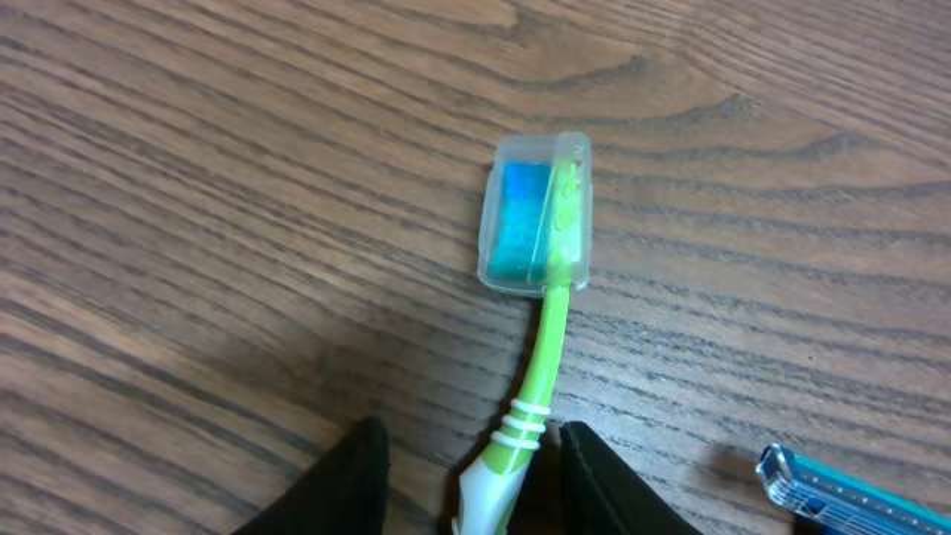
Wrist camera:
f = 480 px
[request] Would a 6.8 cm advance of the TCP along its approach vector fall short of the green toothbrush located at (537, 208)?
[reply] no
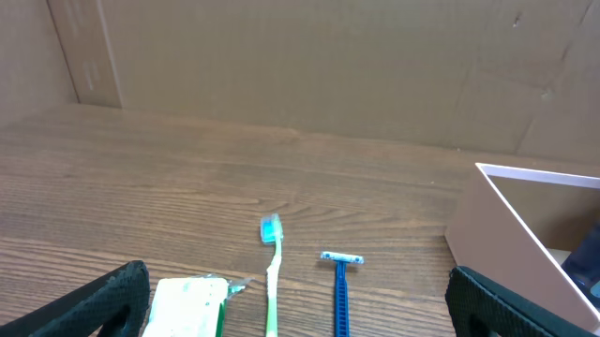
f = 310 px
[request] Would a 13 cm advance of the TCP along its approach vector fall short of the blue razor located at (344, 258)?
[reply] yes
